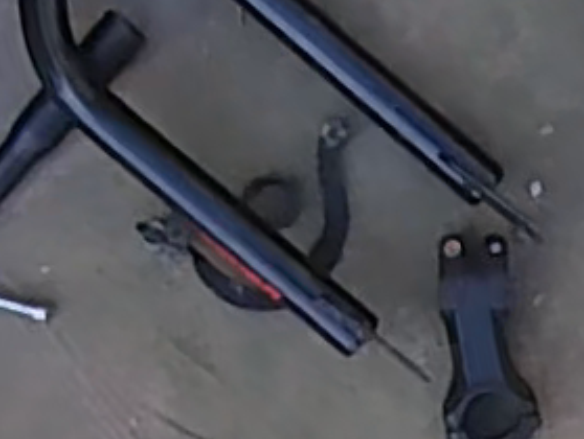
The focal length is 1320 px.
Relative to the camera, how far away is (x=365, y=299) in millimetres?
727

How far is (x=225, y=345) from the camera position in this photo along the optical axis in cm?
74.0

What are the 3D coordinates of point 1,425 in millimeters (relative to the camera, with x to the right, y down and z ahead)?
(-165, 117, 753)

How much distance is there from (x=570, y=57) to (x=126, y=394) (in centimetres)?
31.0

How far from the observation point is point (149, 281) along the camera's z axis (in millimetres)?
740

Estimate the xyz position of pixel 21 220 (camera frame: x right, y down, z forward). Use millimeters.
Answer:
(-151, 1, 738)

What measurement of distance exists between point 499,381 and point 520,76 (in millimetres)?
166

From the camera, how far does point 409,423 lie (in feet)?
2.394

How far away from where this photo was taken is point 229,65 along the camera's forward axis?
723 mm

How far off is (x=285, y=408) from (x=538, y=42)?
247 mm

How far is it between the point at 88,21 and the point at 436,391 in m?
0.280

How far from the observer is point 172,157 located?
0.704m

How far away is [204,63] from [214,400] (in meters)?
0.189

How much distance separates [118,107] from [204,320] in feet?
0.425

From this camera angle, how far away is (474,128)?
72.0 cm

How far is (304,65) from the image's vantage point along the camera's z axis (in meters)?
0.717

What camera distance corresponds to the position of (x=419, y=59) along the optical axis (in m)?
0.725

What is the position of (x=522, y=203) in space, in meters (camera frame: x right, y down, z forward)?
(0.125, -0.009, 0.718)
